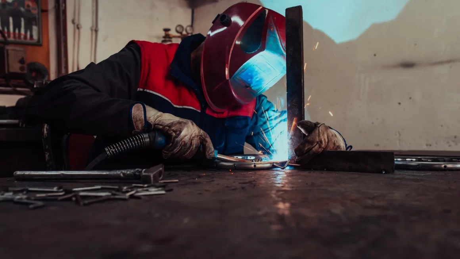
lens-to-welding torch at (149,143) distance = 856 mm
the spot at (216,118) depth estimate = 1239 mm
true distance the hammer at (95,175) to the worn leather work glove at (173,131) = 258 mm
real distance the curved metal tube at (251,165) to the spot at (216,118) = 413 mm
